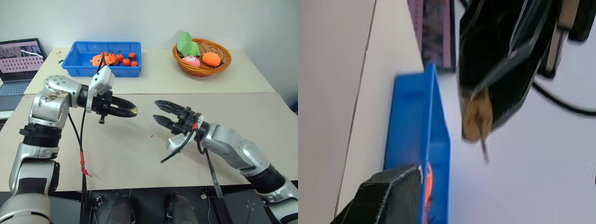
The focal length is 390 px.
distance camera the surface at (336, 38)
roughly 36.0 centimetres
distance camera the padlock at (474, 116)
roughly 12.4 centimetres
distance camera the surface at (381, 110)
roughly 48.6 centimetres
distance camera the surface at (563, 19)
roughly 16.9 centimetres
